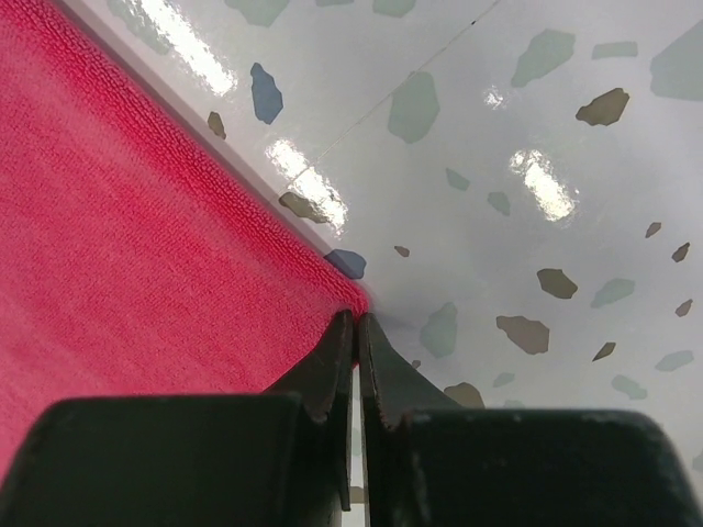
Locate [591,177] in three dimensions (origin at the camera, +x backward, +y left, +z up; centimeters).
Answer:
(-12.0, -6.5, 2.6)

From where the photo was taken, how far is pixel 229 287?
5.91 inches

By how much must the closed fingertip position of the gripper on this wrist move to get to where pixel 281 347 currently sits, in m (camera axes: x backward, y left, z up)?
(-0.010, 0.027, -0.010)

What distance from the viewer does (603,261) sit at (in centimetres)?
13.1

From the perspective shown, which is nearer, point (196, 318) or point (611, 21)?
point (611, 21)

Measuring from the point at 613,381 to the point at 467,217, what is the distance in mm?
80

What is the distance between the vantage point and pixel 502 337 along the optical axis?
147 millimetres

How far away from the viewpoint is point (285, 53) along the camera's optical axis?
0.12 m

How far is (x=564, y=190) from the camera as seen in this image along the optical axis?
0.12 meters

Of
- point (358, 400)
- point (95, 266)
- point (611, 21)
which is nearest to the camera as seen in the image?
point (358, 400)

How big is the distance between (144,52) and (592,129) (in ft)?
0.42

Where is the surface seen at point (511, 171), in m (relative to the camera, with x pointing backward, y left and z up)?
(-0.123, -0.043, 0.028)

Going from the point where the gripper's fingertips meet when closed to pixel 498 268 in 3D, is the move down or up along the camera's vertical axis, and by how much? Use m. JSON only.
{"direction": "up", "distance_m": 0.018}

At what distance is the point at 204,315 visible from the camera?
15.6 cm

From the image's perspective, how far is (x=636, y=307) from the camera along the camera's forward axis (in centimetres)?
13.6

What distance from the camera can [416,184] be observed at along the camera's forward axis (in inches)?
5.06

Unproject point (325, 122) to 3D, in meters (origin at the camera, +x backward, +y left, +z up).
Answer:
(-0.124, 0.010, 0.043)

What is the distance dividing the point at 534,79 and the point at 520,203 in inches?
1.32

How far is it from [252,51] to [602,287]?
126mm

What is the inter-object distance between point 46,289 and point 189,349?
57 mm

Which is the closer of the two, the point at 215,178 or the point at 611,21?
the point at 611,21

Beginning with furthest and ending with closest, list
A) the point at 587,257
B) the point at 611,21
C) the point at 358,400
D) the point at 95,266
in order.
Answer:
the point at 95,266
the point at 587,257
the point at 611,21
the point at 358,400

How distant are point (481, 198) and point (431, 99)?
3.2cm

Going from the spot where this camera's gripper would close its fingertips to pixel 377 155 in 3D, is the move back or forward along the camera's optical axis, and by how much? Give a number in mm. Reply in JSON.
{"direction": "back", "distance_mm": 23}

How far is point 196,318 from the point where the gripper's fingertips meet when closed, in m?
0.06

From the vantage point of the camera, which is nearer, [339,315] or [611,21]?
[611,21]

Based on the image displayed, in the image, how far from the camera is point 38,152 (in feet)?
0.45
